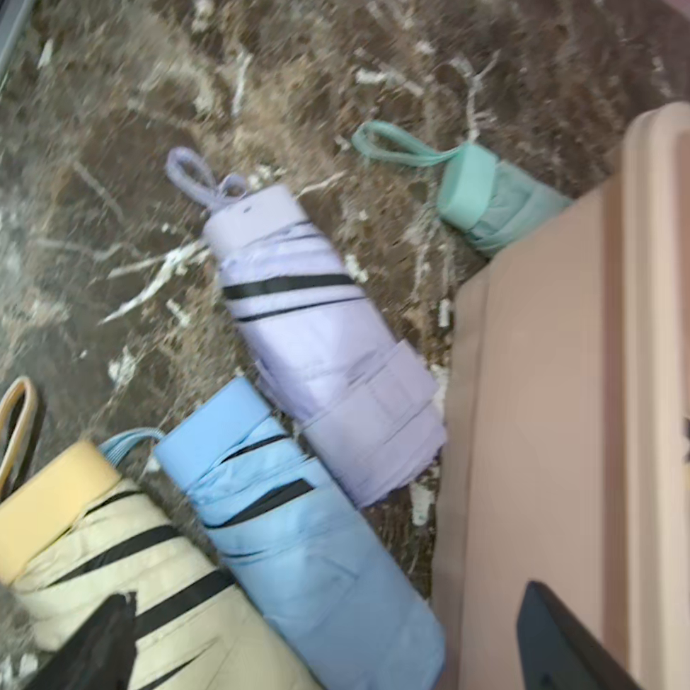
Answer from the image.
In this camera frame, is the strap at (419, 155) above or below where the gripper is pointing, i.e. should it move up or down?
up
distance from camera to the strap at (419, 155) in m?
0.317 m
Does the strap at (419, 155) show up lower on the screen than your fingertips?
no
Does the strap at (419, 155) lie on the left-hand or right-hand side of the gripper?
right
